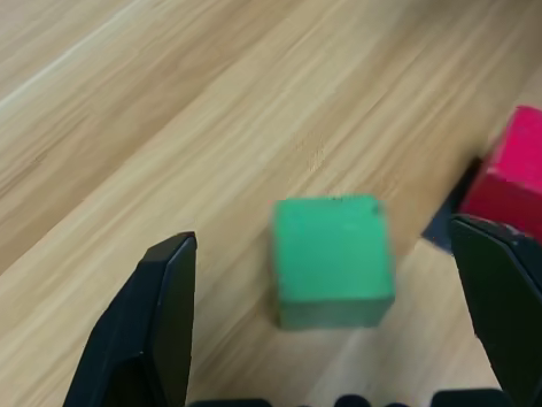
Q1. Distance from camera: which is greater, the spot at <248, 31> or the spot at <271, 253>?
A1. The spot at <248, 31>.

Q2. Which is nearer to the camera, would you say: the spot at <446, 143> or the spot at <294, 315>?
A2. The spot at <294, 315>.

Q3. Which one is closer to the lens, the spot at <160, 200> or the spot at <431, 377>, in this image?
A3. The spot at <431, 377>.

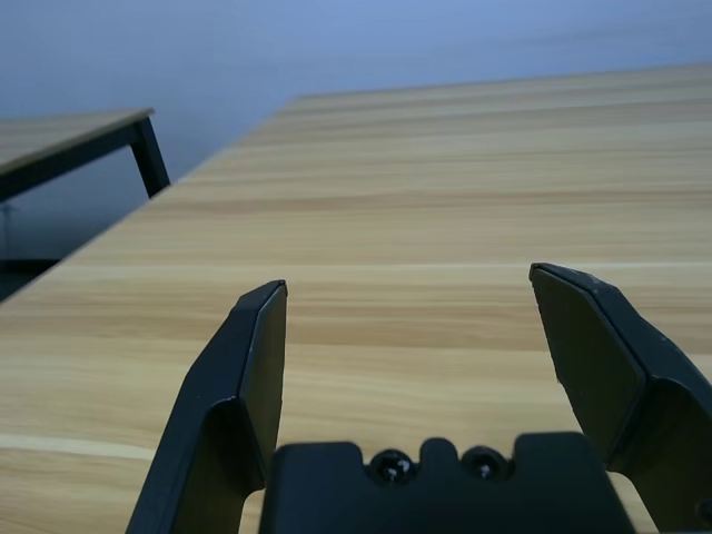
Q4. Distance from camera: which is greater, the spot at <412, 399> or the spot at <148, 348>?
A4. The spot at <148, 348>.

Q5. Which is nearer to the camera, would you say: the spot at <188, 89> or the spot at <30, 490>?
A5. The spot at <30, 490>.

Q6. Which one is closer to the lens, the spot at <369, 67> or the spot at <126, 488>, in this image?
A6. The spot at <126, 488>.

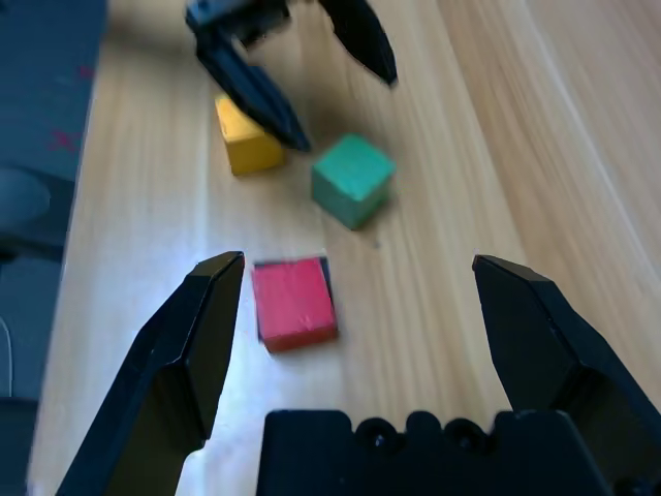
Q7. Distance from camera: which is greater, the spot at <217, 296> or the spot at <404, 101>?
A7. The spot at <404, 101>.

Q8. Which is nearer to the camera, would you say: the spot at <76, 93> or the spot at <77, 427>?
A8. The spot at <77, 427>.

Q9. Which one is closer to the lens, the spot at <544, 312> or the spot at <538, 207>, in this image?
A9. The spot at <544, 312>.

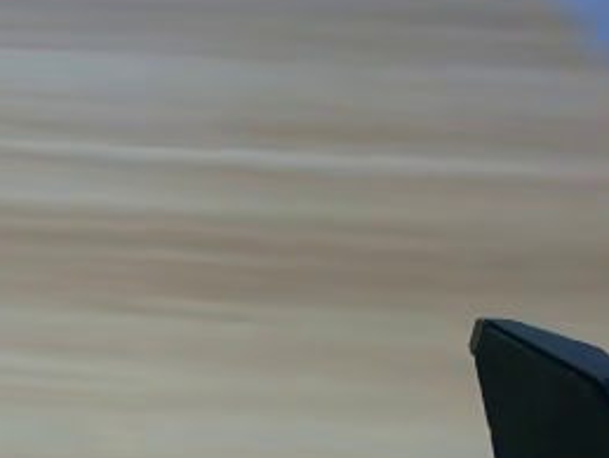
Q10. Which one is closer to the lens, the spot at <139, 207> or the spot at <34, 334>, in this image?
A10. The spot at <34, 334>.

